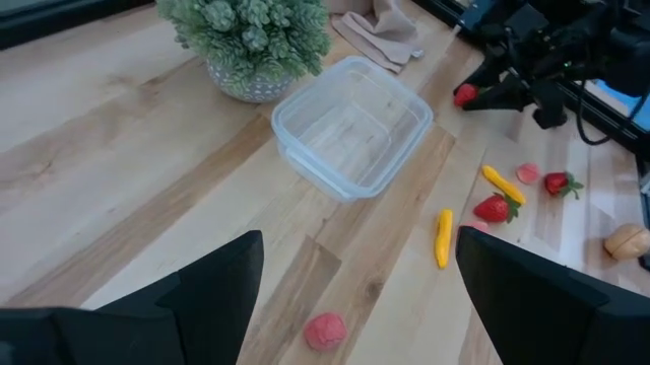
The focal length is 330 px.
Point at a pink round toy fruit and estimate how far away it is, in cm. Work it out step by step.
Pixel: (326, 331)
Opposite edges: (306, 341), (344, 322)
Apparent span = √((344 − 306)² + (341 − 322)²) = 42 px
Real span ≈ 3.1 cm
Depth = focal length × real span / apparent span = 330 × 3.1 / 42 = 24.4 cm
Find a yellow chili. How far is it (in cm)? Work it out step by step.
Pixel: (491, 173)
Opposite edges: (483, 168), (525, 202)
Apparent span = √((525 − 483)² + (202 − 168)²) = 54 px
Real span ≈ 6.9 cm
Depth = focal length × real span / apparent span = 330 × 6.9 / 54 = 42.2 cm
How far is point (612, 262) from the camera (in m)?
0.429
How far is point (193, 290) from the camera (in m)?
0.065
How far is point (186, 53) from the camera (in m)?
0.369
